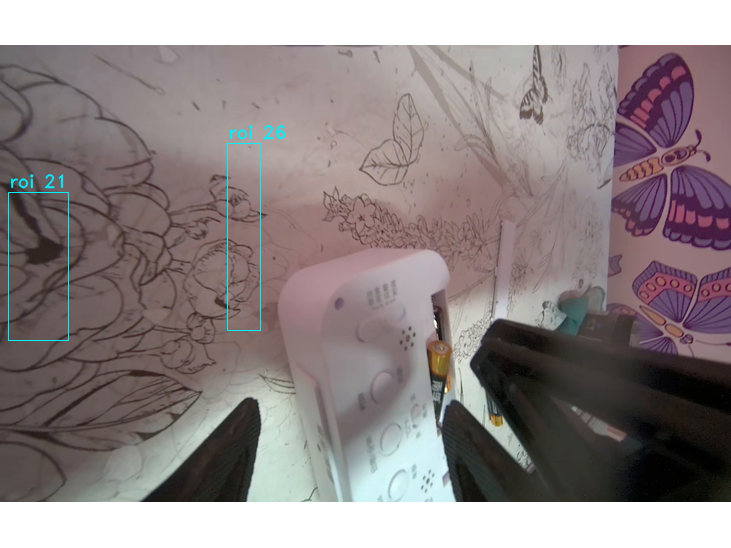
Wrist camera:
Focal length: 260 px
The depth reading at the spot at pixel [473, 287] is 22.6 centimetres.
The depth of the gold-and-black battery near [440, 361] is 12.0 centimetres.
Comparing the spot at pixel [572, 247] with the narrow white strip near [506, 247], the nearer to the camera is the narrow white strip near [506, 247].
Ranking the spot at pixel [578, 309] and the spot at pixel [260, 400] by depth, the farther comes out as the spot at pixel [578, 309].
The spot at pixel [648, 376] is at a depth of 8.5 centimetres.
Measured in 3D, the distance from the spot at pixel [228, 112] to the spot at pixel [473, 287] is 21.3 centimetres.
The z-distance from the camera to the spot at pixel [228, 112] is 10.9 centimetres.
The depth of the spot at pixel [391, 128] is 16.2 centimetres.
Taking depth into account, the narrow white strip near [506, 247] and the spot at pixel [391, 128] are 16.6 centimetres apart.
